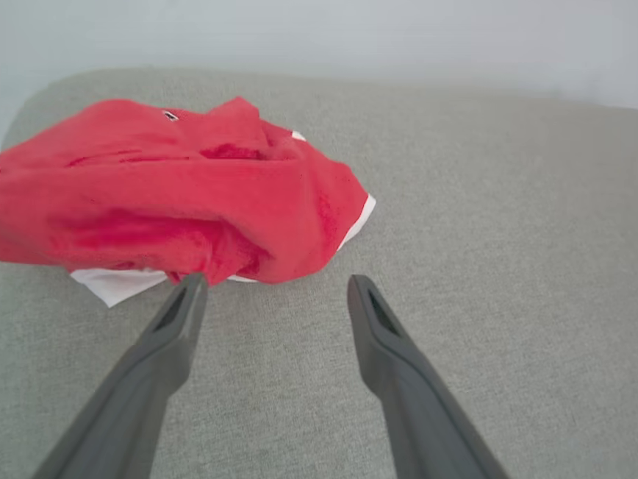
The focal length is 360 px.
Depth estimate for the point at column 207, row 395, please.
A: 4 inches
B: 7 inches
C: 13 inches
B
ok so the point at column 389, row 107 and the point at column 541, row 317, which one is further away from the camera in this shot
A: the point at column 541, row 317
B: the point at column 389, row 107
B
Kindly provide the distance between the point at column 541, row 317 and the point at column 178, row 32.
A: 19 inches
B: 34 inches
A
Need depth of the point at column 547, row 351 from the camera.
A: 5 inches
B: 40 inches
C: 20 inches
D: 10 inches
D
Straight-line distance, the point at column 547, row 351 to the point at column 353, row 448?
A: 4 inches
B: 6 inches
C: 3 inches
B
